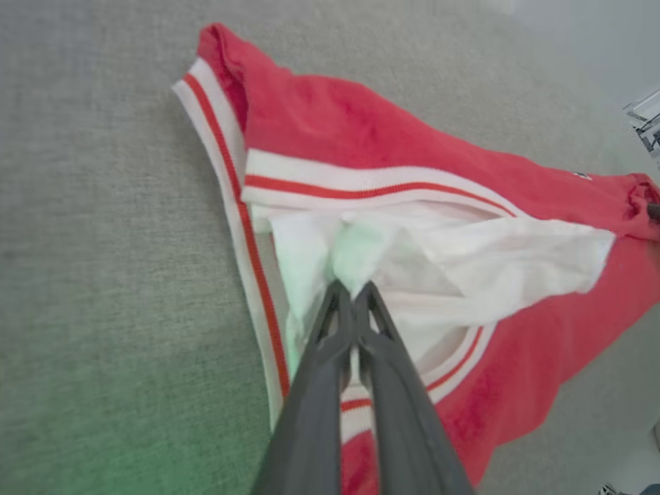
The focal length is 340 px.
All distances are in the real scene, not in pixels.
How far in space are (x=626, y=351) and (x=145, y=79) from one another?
0.36 meters

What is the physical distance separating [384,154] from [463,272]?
0.07m

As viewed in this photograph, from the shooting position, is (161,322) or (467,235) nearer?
(161,322)

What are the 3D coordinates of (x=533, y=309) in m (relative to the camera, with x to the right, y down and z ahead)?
(0.118, 0.036, 0.188)

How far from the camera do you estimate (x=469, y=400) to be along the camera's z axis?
15.3 centimetres

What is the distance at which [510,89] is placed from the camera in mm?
274

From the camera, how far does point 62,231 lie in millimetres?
117

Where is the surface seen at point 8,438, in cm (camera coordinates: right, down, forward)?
(-8.9, 5.3, 9.7)

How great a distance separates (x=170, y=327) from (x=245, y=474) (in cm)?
5.5

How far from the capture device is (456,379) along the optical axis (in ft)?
0.49

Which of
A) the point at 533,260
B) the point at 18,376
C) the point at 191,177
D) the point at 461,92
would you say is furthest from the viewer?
the point at 461,92

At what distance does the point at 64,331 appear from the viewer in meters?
0.11

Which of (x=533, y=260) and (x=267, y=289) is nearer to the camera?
(x=267, y=289)

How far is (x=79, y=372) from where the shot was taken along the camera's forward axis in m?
0.11

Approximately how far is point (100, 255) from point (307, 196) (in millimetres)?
73

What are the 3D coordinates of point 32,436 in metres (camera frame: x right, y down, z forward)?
(-0.084, 0.054, 0.099)

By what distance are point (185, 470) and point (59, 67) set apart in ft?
0.51

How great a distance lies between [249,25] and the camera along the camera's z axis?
0.18 meters

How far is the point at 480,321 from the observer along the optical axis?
0.16m

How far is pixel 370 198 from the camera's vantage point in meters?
0.15

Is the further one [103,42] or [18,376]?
[103,42]

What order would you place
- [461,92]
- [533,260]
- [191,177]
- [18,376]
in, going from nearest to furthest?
[18,376] → [191,177] → [533,260] → [461,92]

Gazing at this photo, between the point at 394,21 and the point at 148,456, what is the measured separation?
288 millimetres
